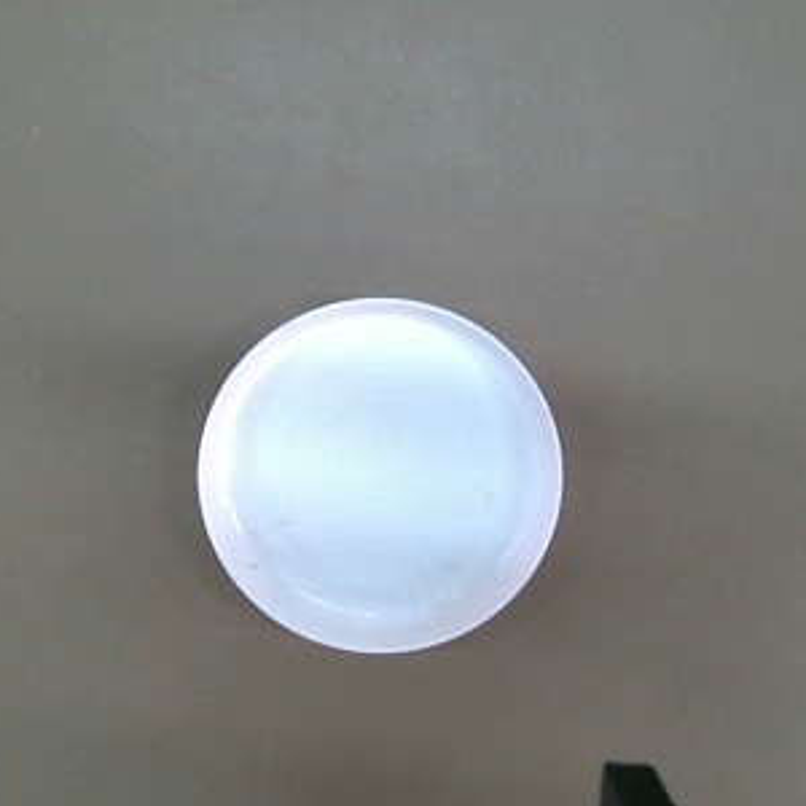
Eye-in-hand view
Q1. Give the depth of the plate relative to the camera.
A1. The plate sits about 54.0 cm away.

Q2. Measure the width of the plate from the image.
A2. My estimate is 18.4 cm.

